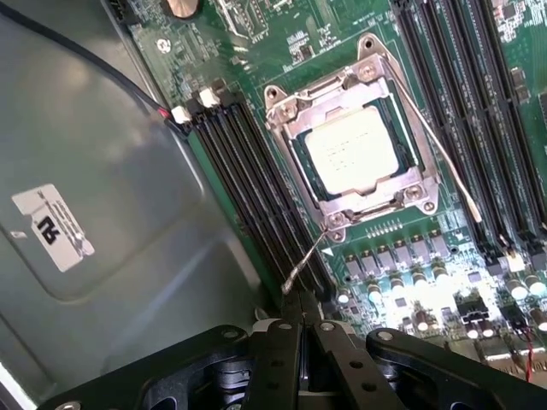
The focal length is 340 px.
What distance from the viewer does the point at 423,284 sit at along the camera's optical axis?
204 mm

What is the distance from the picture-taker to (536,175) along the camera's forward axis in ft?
0.567

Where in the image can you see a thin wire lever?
[295,272]

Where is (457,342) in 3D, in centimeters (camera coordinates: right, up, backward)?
(12.1, -8.8, -21.8)

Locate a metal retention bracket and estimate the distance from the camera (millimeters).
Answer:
(290, 108), 185 millimeters

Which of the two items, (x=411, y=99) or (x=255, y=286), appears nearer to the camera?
(x=411, y=99)

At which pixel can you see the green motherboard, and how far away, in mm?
(256, 59), 187 mm

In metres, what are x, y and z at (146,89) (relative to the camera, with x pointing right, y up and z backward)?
(-0.076, 0.072, -0.200)

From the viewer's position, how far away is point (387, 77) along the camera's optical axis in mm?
171

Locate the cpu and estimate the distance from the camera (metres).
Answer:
(352,152), 0.185 metres

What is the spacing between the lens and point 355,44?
0.172 metres

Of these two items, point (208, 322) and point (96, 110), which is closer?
point (96, 110)

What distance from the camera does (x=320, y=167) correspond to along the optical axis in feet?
0.632

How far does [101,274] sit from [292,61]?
0.466 feet

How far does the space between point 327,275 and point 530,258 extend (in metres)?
0.112

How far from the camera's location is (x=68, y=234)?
124 millimetres

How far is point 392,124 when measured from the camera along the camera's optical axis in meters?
0.178

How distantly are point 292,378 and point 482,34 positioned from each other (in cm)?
17.1

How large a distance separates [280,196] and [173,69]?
0.330ft

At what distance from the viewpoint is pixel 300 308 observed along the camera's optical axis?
0.424 ft

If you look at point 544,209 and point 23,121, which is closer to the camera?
point 23,121
